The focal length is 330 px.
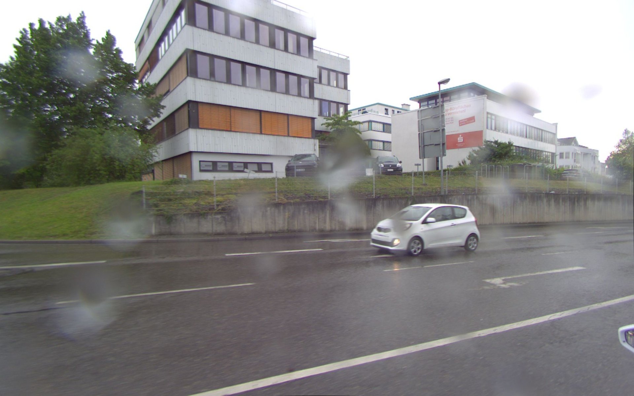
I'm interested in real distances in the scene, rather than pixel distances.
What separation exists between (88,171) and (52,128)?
362cm

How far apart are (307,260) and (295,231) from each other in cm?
137

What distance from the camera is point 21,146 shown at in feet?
60.7

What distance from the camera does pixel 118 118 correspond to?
2044 cm

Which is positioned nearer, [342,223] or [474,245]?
[474,245]

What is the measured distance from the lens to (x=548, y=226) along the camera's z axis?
2294 centimetres

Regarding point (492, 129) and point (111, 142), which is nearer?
point (111, 142)

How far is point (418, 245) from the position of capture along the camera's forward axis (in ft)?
31.3

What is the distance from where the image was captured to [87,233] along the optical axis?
11218 millimetres

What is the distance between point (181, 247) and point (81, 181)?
8640 millimetres

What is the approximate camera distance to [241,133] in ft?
76.7

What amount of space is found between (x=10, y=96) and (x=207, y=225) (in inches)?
601

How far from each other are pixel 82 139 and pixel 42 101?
143 inches

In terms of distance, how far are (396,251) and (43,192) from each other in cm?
1619

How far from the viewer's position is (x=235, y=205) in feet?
42.5

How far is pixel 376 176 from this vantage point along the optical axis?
1882 centimetres

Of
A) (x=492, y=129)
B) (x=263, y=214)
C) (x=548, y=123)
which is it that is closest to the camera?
(x=263, y=214)

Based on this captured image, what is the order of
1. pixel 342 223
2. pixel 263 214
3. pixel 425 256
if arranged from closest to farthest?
pixel 425 256
pixel 263 214
pixel 342 223

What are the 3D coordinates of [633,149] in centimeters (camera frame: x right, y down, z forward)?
(3612, -565, 3744)

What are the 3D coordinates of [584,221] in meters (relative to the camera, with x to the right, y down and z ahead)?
(19.16, 1.46, 23.53)

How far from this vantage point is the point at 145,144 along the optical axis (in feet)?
61.6

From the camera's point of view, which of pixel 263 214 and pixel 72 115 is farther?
pixel 72 115

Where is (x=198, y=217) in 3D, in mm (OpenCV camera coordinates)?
(-4618, 629, 12396)
